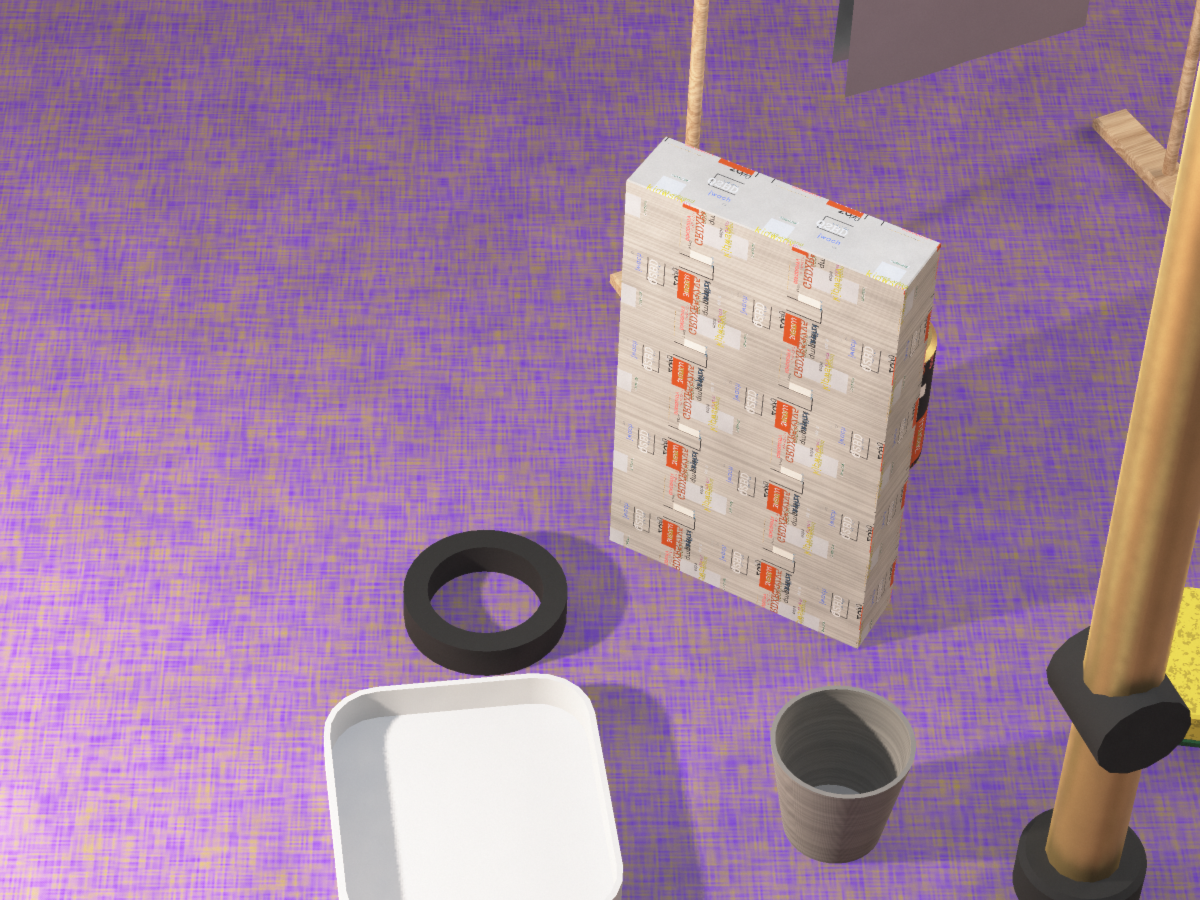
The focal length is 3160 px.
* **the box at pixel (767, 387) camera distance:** 1.96 m.
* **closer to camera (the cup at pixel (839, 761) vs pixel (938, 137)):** The cup at pixel (839, 761).
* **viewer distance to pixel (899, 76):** 2.18 m.
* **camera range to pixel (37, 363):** 2.24 m.
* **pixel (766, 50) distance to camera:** 2.52 m.
